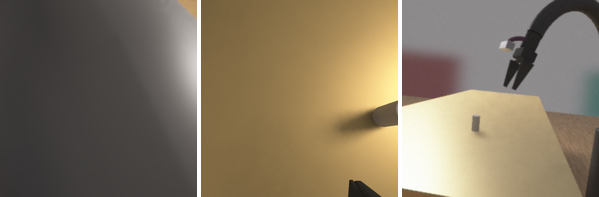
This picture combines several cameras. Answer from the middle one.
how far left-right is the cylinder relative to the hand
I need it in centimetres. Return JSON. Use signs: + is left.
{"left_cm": -14.4}
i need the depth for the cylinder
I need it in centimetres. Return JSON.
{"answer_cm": 24.3}
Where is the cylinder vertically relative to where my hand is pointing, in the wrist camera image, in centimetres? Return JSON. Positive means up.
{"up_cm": 0.4}
